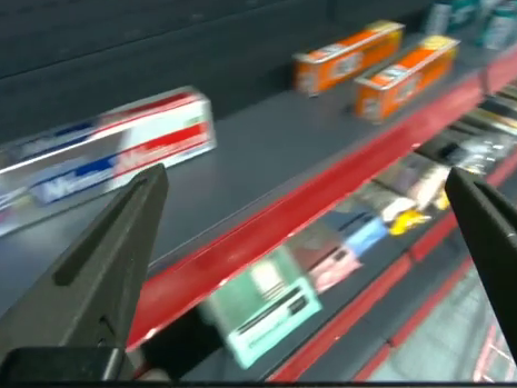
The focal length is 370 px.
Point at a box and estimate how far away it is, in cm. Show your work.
Location: (21, 180)
Edge pixels: (55, 129), (85, 201)
Span in the image = sqrt((85 - 55)^2 + (201 - 129)^2) = 78 px
Physical span: about 6.7 cm
Distance from the camera = focal length * physical span / span in the image = 370 * 6.7 / 78 = 31.8 cm
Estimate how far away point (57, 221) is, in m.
0.315
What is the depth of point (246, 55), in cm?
56.3
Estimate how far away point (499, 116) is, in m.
1.148
